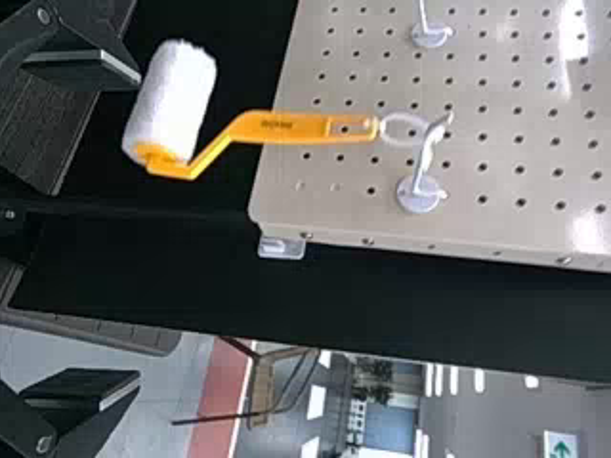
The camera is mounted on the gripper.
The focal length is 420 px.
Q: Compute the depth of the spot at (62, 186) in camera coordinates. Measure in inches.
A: Somewhere near 19.7 in.
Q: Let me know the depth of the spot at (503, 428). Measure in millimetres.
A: I'd estimate 2935 mm.
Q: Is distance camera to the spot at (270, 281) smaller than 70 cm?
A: yes
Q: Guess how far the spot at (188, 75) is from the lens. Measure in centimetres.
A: It's roughly 27.5 cm from the lens.
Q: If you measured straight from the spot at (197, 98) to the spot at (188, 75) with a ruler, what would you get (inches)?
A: About 0.6 in, straight-line.
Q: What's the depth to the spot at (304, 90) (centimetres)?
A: I'd estimate 38.2 cm.
